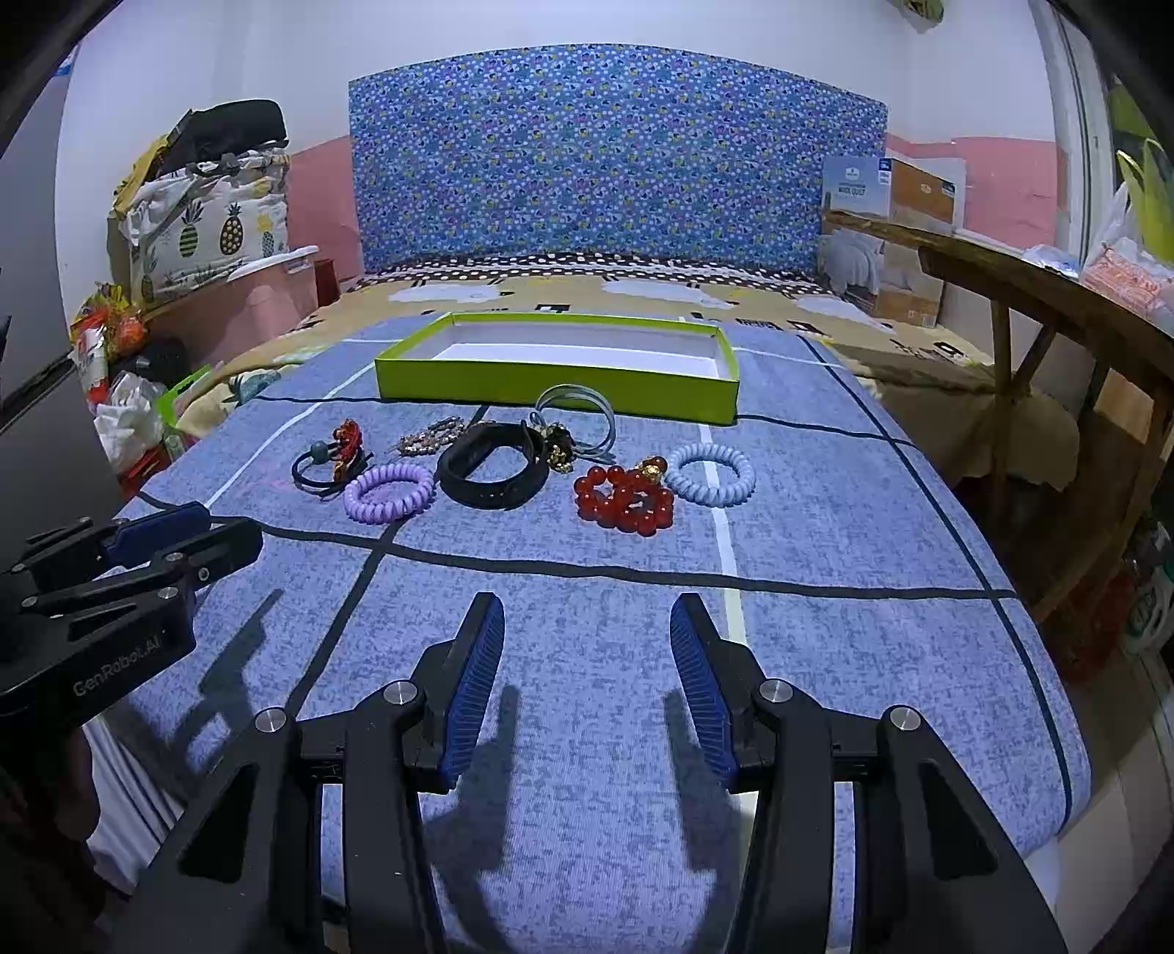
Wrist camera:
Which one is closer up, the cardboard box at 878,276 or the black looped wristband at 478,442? the black looped wristband
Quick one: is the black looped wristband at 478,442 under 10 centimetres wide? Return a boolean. true
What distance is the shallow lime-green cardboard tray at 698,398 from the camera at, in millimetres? 292 millimetres
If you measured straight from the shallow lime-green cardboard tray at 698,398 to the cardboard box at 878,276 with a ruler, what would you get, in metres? 1.197 metres
